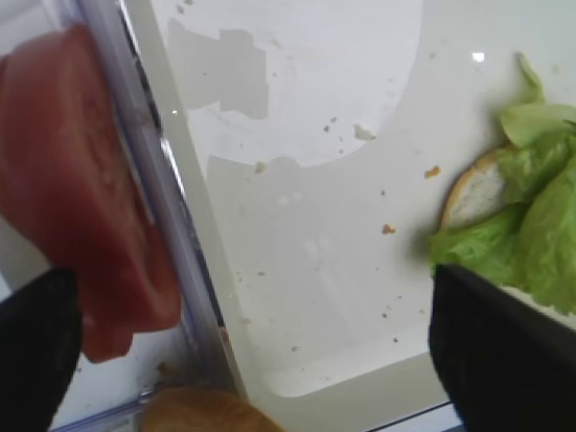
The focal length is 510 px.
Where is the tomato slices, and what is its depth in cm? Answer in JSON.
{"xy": [64, 189], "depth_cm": 11.1}
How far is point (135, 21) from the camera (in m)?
0.172
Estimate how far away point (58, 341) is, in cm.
10.4
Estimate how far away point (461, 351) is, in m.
0.102
